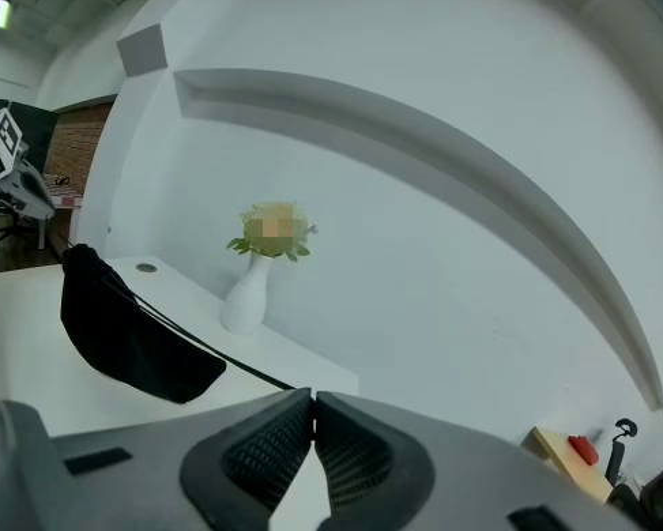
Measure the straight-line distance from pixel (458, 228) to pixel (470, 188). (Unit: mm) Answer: 141 millimeters.
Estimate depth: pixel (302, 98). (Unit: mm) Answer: 622 millimeters.
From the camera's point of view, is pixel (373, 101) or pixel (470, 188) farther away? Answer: Pixel (470, 188).
